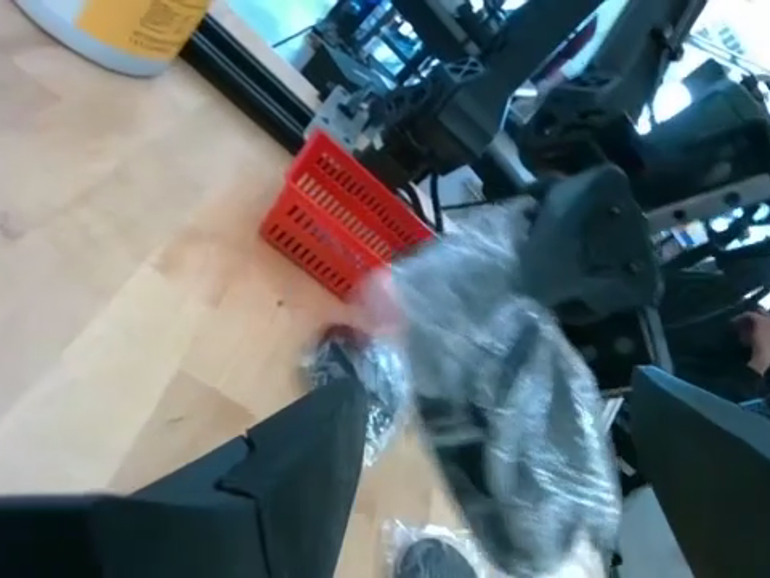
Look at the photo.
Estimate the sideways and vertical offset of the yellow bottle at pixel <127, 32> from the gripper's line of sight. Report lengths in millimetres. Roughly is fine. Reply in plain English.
To line the gripper up with the yellow bottle at pixel <127, 32>, it should move 231 mm to the left and 104 mm up.
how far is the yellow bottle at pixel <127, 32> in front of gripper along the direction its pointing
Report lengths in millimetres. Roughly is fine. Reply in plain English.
To be level with the yellow bottle at pixel <127, 32>, the gripper must still advance 296 mm.
